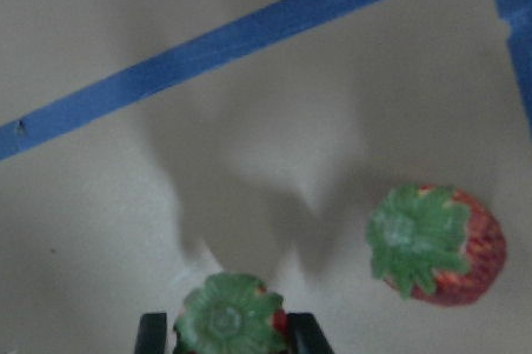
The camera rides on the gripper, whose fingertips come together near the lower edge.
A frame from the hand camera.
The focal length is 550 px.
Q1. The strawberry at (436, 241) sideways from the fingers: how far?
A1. 4.7 cm to the right.

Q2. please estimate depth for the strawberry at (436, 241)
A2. About 12.9 cm.

